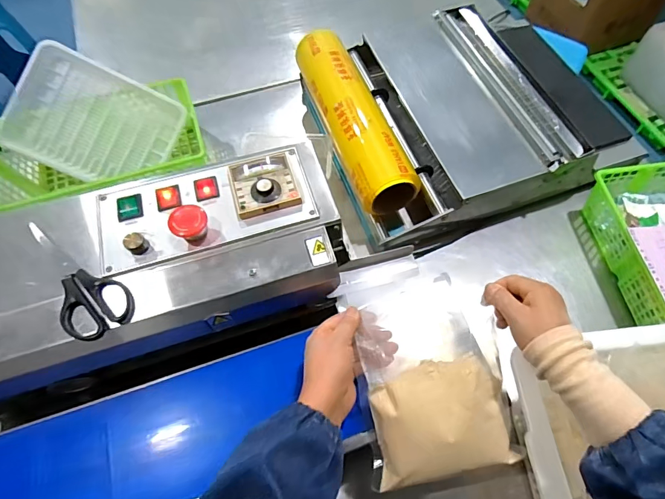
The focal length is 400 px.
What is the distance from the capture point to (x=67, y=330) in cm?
40.5

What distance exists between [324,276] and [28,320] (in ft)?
0.957

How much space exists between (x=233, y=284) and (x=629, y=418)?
14.93 inches

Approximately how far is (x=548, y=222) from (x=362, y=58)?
0.517 m

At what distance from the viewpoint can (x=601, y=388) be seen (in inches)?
12.36

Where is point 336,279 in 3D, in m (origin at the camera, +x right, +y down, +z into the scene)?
(0.006, 0.034, 0.453)

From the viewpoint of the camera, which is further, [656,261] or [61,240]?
[656,261]

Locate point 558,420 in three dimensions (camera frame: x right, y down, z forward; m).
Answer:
(0.255, 0.192, 0.418)

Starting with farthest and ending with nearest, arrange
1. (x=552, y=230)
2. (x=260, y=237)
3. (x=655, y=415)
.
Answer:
(x=552, y=230) → (x=260, y=237) → (x=655, y=415)

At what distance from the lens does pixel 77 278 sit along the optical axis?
43.0 cm

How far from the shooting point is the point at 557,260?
68.4cm

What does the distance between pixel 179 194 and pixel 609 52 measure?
218.6cm

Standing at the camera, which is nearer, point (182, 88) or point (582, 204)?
point (582, 204)

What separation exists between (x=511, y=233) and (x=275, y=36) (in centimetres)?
78.8

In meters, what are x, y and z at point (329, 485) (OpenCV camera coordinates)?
(-0.001, 0.208, 0.351)

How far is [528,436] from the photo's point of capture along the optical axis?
398mm

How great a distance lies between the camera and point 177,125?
0.786 metres

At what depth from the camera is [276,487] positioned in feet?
1.027

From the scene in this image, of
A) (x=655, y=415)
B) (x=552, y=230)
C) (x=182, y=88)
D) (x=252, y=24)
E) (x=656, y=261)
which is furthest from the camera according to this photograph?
(x=252, y=24)

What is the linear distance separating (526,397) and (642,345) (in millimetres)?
143

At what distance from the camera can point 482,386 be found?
1.309 ft

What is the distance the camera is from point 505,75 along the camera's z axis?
0.744 metres

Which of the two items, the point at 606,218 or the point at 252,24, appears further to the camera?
the point at 252,24
